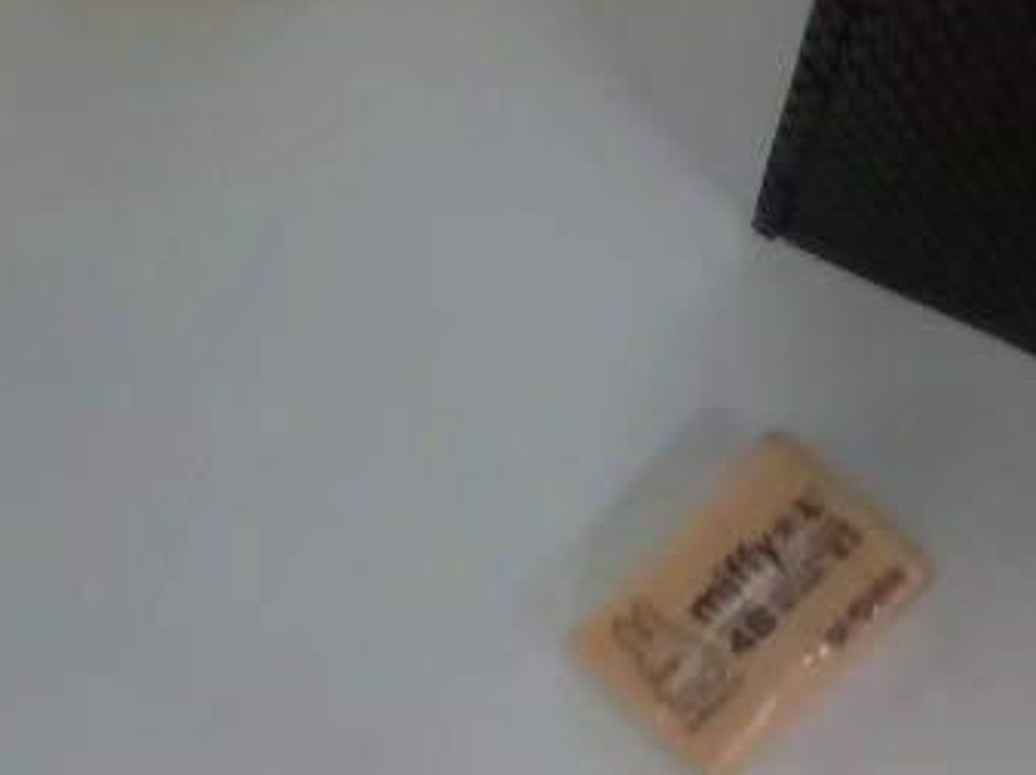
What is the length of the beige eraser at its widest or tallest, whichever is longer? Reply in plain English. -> About 3.2 cm.
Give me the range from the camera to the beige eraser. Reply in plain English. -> Roughly 19.4 cm.
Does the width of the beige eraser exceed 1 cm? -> Yes.
